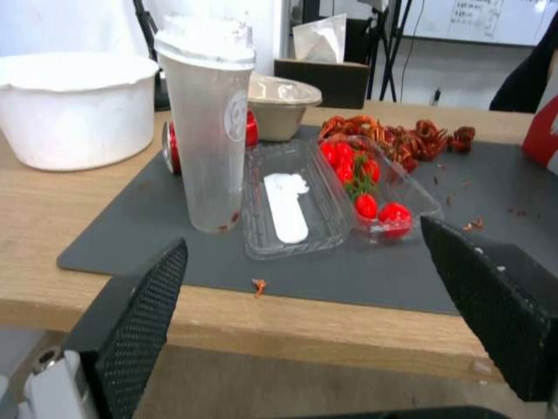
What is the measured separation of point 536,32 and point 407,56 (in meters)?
0.998

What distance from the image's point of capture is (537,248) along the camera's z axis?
311mm

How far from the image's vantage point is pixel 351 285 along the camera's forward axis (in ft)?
0.834

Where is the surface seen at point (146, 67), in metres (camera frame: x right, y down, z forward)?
(-0.224, -0.185, 0.480)

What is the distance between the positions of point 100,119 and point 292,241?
0.912ft

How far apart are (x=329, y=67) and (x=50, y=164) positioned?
1.828 feet

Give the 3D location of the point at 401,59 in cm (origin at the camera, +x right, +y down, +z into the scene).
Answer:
(115.8, -107.4, 264.9)

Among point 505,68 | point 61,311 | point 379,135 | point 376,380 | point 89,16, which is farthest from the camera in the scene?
point 505,68

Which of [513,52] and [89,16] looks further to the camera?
[513,52]

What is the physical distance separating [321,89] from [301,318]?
0.547 meters

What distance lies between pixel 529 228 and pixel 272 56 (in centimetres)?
59.3

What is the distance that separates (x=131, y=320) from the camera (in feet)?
0.257

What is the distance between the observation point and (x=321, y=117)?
0.634 metres

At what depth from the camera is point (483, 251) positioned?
0.085m

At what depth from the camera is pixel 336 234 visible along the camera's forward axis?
0.970 ft

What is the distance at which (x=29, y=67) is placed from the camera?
425 mm

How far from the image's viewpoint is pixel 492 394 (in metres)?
1.054

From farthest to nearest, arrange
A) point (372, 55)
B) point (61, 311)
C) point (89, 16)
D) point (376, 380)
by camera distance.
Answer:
point (372, 55), point (376, 380), point (89, 16), point (61, 311)

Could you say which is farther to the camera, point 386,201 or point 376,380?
point 376,380

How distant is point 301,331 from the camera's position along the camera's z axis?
0.219 meters

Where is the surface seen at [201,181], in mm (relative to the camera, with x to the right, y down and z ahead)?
(-75, -23, 280)

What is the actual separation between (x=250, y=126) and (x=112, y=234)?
0.709 feet

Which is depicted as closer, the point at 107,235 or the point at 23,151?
the point at 107,235
